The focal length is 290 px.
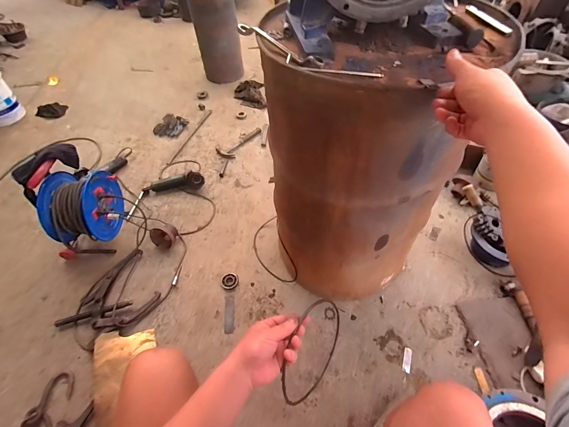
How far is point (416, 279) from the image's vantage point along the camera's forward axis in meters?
1.229

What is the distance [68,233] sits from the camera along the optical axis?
1.284 metres

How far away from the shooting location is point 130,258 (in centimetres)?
133.8

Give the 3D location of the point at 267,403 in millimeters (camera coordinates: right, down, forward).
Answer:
(-56, 626, 966)

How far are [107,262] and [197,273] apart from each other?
1.466ft

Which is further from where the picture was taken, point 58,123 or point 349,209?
point 58,123

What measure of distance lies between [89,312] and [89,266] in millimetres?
261

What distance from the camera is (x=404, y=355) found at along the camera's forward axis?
41.24 inches

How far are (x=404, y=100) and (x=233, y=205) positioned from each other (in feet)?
3.714

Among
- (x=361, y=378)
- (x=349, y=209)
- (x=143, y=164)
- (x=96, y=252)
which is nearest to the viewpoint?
(x=349, y=209)

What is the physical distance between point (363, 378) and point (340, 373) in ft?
0.257

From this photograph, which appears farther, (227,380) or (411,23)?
(411,23)

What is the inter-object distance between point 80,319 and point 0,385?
0.340m

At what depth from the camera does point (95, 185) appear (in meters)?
1.212

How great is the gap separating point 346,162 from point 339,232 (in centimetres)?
24.9

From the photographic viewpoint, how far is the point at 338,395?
97.8 cm

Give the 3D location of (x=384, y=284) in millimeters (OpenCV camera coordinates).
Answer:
(398, 285, 1176)

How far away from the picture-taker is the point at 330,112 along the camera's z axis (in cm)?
56.3

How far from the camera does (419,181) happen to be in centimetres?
68.3

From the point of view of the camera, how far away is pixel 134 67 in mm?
2403

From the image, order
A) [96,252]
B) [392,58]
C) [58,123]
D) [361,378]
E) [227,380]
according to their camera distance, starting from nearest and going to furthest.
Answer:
[227,380] < [392,58] < [361,378] < [96,252] < [58,123]

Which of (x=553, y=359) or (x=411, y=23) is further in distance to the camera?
(x=411, y=23)

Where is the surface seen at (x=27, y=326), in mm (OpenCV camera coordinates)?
(-1048, 460, 1196)
